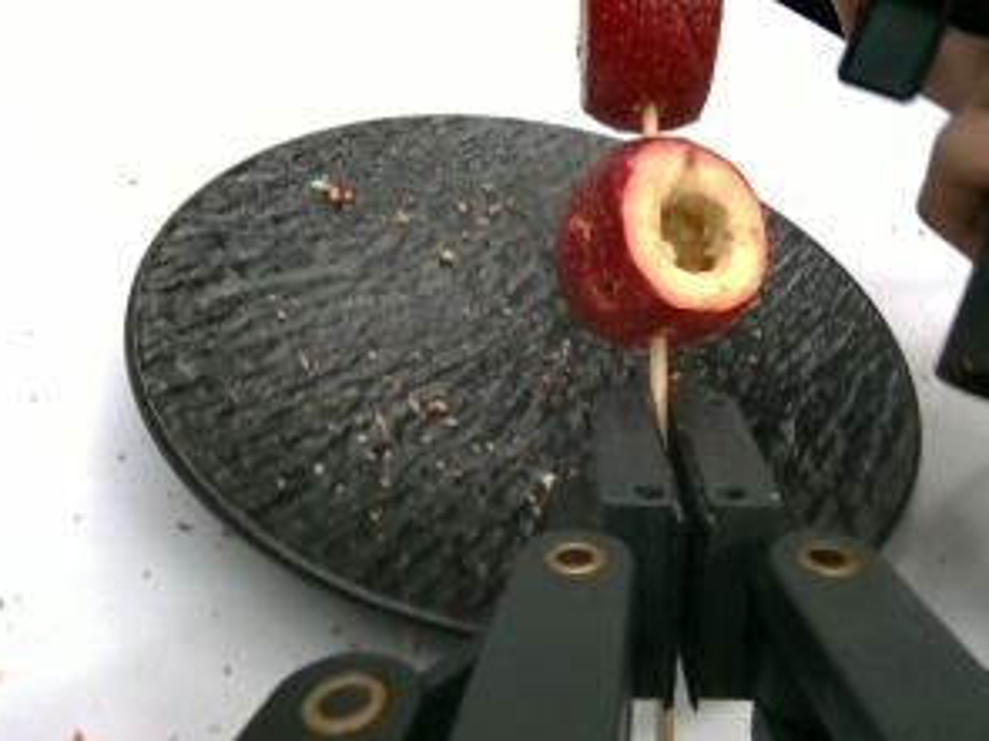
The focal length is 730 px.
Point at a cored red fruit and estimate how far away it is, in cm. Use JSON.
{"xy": [658, 246], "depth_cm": 8.9}
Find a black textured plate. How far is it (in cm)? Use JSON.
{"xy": [367, 370], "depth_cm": 18.3}
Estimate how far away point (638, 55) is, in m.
0.100
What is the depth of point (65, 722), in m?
0.125
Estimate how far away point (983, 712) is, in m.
0.051
